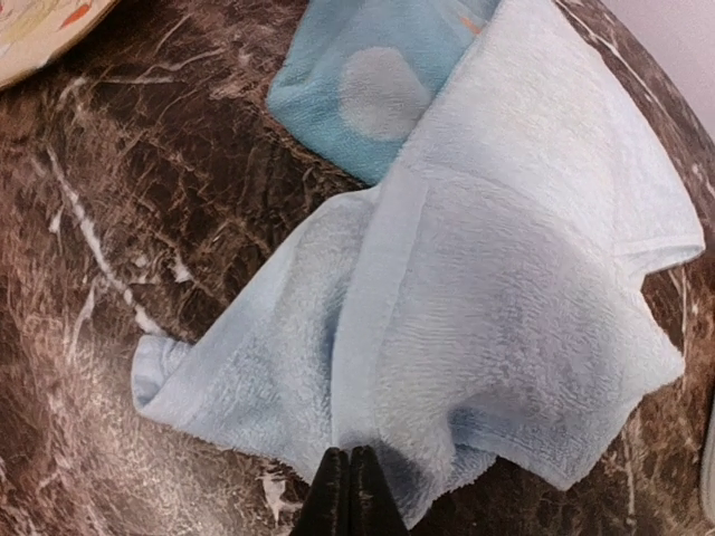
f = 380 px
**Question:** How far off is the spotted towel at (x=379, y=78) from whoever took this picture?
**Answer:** approx. 15 centimeters

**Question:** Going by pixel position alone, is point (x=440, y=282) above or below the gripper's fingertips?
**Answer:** above

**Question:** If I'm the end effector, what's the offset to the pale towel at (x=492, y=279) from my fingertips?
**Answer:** right by 4 centimeters, up by 4 centimeters, forward by 3 centimeters

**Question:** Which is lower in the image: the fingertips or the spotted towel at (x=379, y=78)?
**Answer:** the fingertips

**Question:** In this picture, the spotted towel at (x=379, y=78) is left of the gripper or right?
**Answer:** right

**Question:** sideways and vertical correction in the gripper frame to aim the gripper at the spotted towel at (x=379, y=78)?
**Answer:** right by 1 centimeter, up by 10 centimeters

